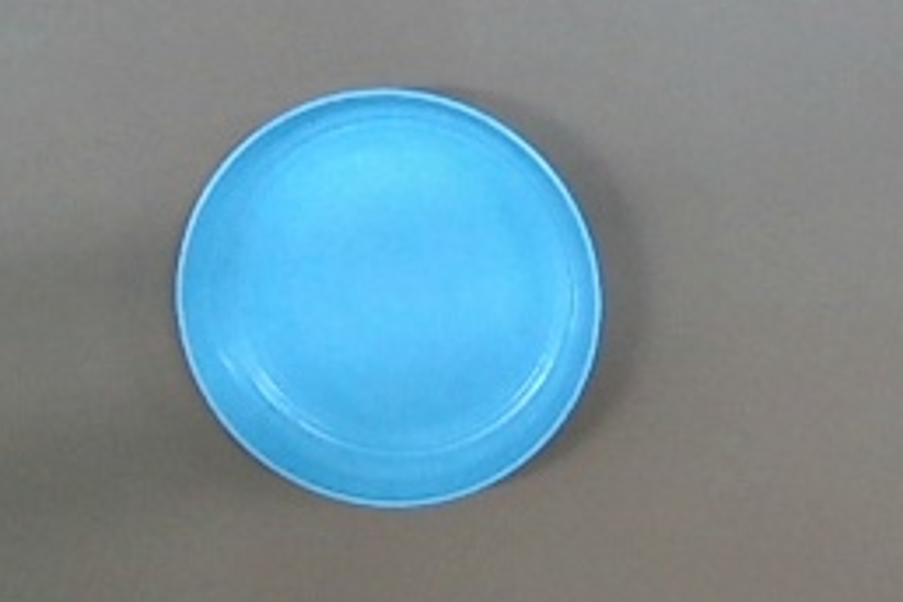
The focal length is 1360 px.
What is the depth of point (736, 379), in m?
0.647
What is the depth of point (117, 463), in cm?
66.3
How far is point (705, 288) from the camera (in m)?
0.642
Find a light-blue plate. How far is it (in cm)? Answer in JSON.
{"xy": [386, 285], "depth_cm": 64.1}
